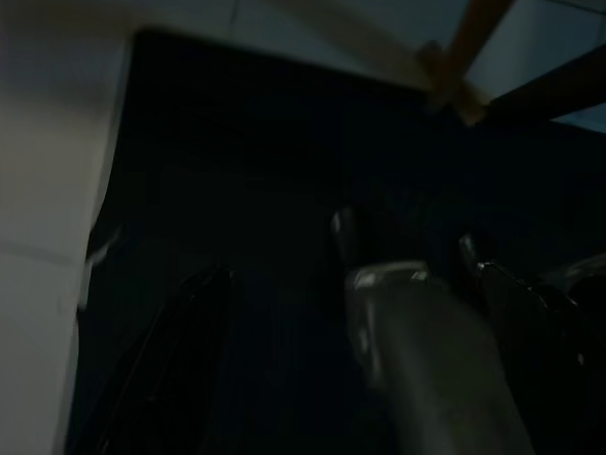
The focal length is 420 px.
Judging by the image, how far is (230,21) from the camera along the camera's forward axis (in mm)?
617

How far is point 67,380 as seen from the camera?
0.647 meters

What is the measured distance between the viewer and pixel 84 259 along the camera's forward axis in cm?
63.2

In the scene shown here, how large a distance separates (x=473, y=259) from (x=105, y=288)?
569 millimetres

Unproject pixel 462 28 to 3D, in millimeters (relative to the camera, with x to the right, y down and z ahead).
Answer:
(176, -220, 441)

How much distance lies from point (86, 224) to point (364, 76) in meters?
0.478

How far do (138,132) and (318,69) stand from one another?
288 millimetres

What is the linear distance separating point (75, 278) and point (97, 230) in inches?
3.19

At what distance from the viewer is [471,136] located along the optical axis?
25.07 inches

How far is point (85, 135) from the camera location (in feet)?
2.031

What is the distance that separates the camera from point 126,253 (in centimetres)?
63.3

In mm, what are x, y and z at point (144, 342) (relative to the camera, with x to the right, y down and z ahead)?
(-29, 21, 78)

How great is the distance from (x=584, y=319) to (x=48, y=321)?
723mm

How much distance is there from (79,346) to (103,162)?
0.932 ft

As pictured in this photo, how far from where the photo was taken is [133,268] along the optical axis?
636 millimetres

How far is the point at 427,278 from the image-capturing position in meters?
0.329

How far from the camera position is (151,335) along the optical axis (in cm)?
8.0

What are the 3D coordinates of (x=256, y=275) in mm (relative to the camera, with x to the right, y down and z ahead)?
(-70, 73, 647)
